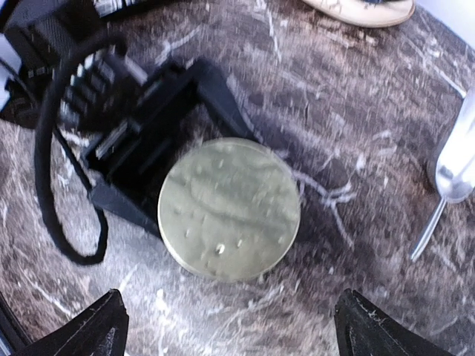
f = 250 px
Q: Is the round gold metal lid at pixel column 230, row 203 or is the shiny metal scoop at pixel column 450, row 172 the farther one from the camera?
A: The shiny metal scoop.
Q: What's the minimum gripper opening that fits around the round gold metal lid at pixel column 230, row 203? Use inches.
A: 3.2 in.
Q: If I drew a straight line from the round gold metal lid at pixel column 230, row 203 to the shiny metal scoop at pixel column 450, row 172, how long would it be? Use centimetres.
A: 20.8 cm.
